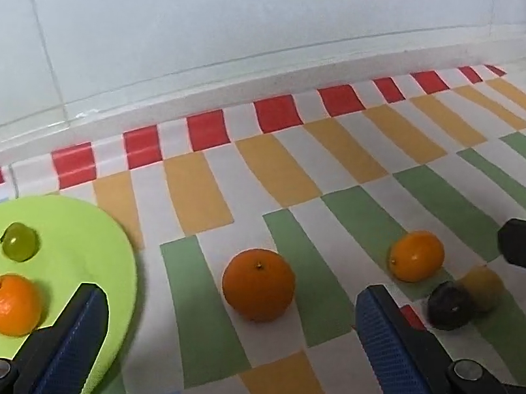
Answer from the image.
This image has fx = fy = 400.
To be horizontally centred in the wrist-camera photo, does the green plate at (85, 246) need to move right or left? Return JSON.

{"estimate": "right"}

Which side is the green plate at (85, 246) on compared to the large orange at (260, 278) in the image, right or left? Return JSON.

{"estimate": "left"}

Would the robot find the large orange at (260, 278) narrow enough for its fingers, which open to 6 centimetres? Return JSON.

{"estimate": true}

